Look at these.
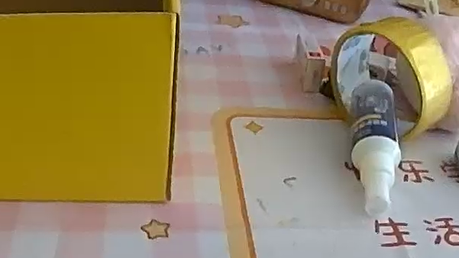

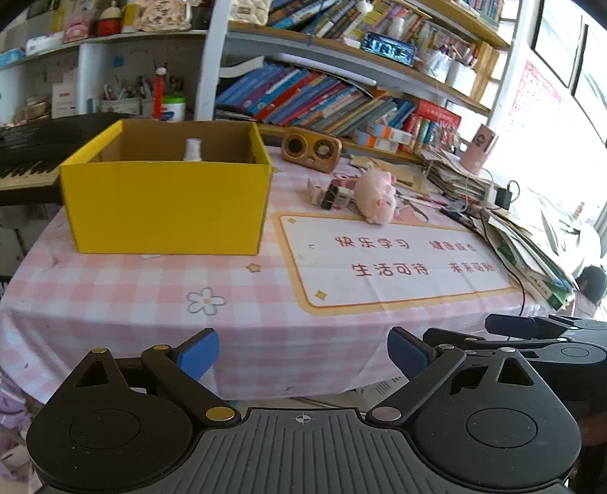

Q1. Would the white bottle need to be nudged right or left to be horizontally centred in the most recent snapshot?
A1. Right.

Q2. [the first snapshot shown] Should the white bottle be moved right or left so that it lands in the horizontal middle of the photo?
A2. Left.

